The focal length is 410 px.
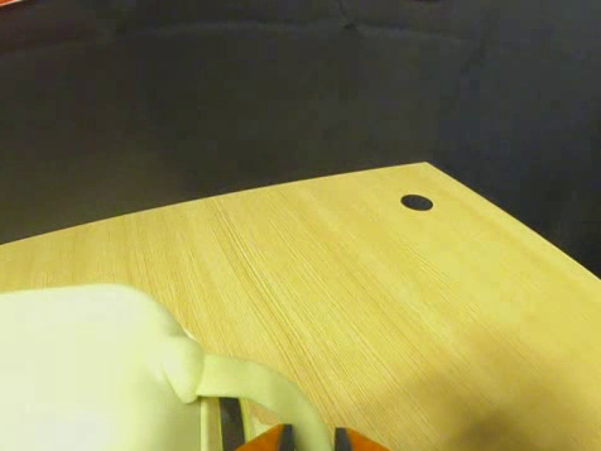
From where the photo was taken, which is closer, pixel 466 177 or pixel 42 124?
pixel 42 124

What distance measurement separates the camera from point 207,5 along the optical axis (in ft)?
1.427

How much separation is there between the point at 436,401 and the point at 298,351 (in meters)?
0.151

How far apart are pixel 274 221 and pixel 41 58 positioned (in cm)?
42.9

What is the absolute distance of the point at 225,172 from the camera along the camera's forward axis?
0.637 metres

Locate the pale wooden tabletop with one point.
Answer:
(393,303)

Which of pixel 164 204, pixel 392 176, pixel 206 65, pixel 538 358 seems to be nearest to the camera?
pixel 538 358

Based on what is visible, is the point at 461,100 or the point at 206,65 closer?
the point at 206,65

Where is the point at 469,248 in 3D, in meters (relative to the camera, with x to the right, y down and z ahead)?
(0.253, 0.035, 0.569)

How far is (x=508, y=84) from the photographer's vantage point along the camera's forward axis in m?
0.708

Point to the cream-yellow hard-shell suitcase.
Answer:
(41,428)

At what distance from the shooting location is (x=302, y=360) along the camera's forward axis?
0.385 meters

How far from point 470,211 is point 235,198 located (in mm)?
407

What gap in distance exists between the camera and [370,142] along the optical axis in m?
0.709

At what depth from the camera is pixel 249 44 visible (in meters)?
0.498

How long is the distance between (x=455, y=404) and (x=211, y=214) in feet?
1.531

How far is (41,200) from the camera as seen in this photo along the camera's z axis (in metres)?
0.522

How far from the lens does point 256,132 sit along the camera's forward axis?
0.605 m

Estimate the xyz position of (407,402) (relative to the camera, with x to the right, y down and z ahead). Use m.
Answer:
(0.101, 0.189, 0.339)
